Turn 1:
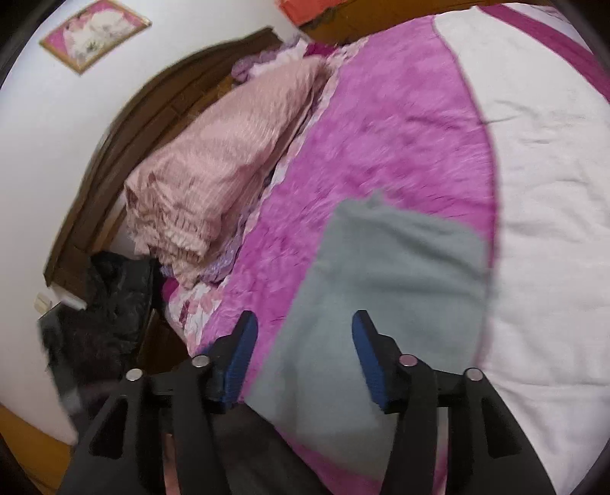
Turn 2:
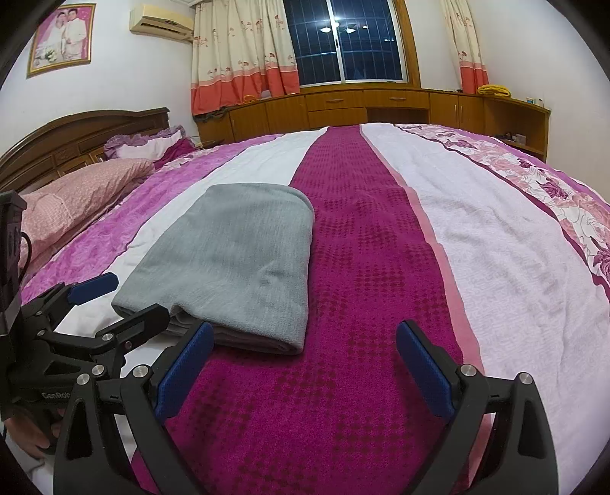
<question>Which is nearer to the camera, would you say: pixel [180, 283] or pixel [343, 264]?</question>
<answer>pixel [180, 283]</answer>
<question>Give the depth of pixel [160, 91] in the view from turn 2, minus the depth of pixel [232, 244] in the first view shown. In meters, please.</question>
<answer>0.929</answer>
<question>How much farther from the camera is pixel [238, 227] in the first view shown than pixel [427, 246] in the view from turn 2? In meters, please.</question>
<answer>0.275</answer>
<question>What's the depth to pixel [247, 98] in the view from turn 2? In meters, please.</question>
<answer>1.916</answer>
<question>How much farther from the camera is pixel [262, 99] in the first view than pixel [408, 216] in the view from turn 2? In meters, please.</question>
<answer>0.302</answer>
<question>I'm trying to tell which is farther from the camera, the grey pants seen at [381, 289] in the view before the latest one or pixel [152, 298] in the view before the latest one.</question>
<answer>pixel [152, 298] in the view before the latest one</answer>
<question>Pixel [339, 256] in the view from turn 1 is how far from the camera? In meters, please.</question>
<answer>0.194</answer>
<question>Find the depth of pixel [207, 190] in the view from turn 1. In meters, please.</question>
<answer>0.407</answer>
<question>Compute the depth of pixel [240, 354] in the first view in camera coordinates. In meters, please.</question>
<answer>0.089</answer>
